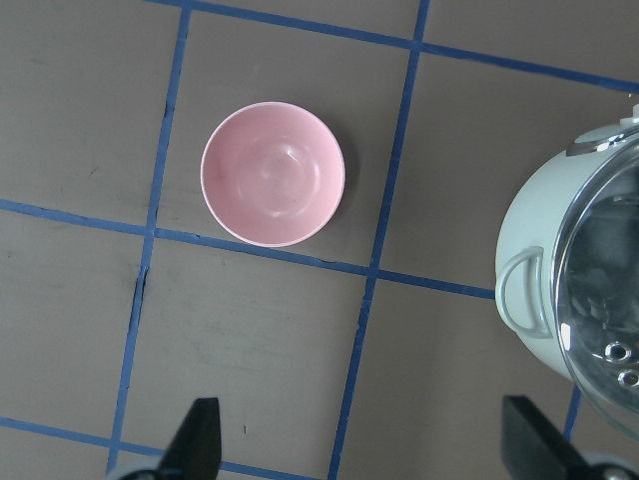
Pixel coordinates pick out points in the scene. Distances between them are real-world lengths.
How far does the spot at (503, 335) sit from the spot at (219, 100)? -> about 39.0 cm
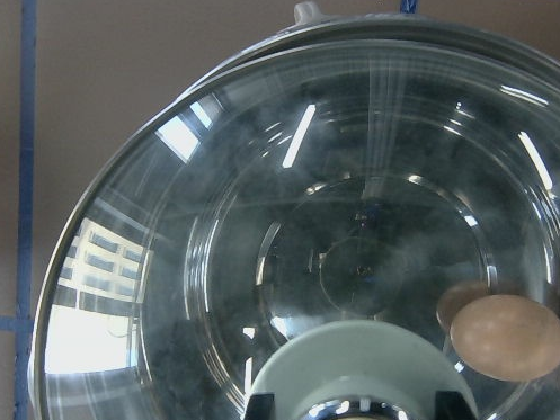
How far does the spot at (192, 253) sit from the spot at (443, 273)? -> about 13.3 cm
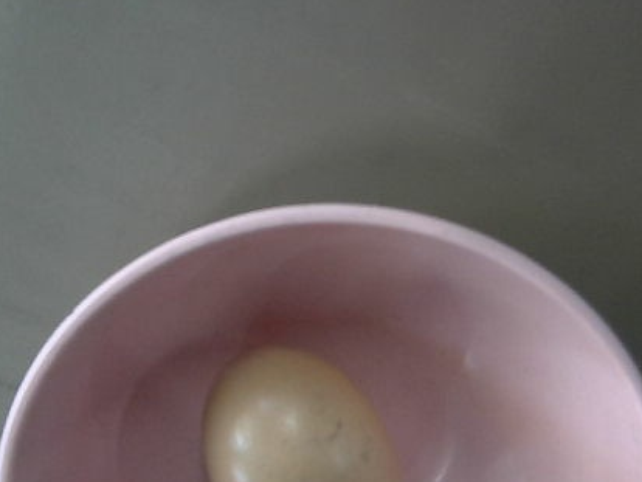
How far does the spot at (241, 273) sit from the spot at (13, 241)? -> about 7.2 cm
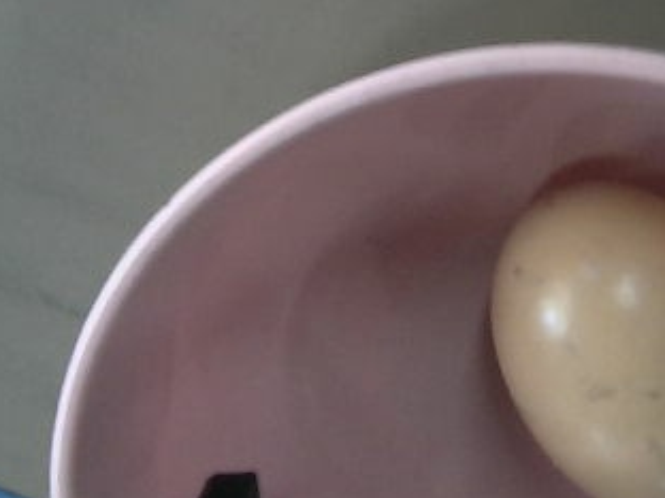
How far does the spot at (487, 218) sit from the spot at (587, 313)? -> about 2.5 cm
